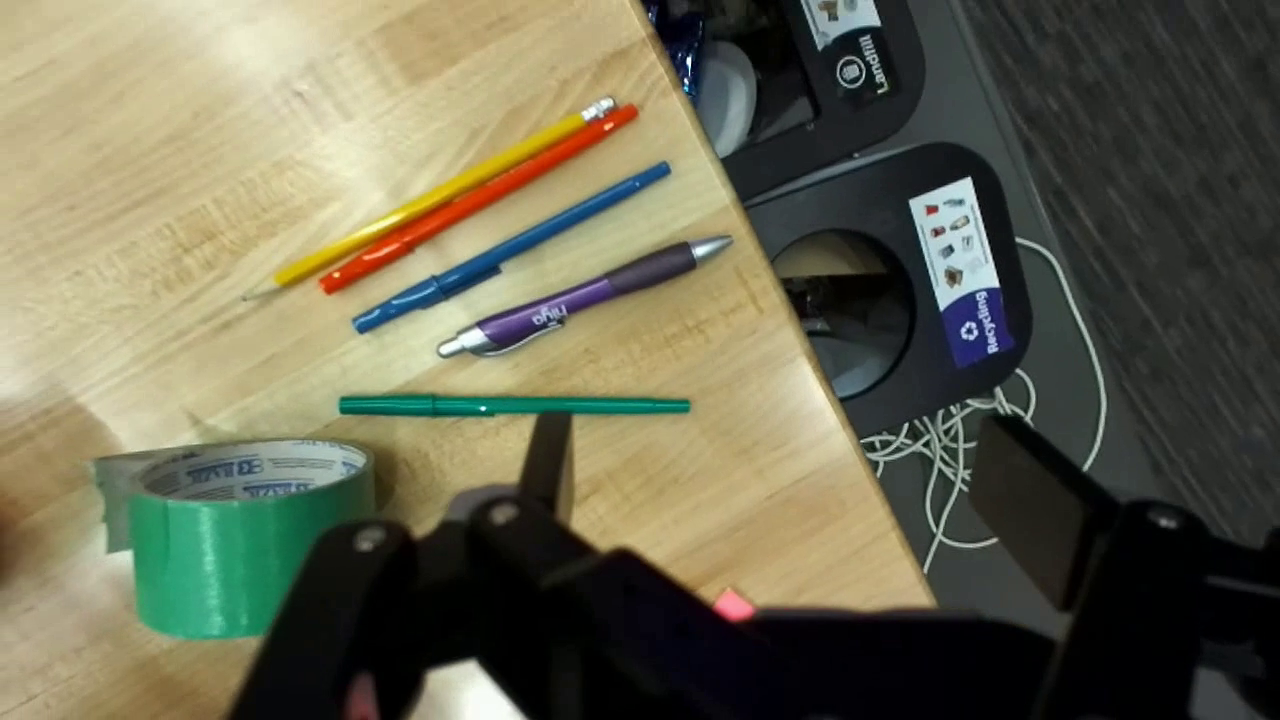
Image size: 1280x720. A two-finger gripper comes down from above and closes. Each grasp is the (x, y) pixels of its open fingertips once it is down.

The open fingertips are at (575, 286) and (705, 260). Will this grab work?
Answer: No

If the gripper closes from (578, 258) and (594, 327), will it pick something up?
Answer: Yes

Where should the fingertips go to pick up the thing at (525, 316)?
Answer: [[570, 259], [599, 329]]

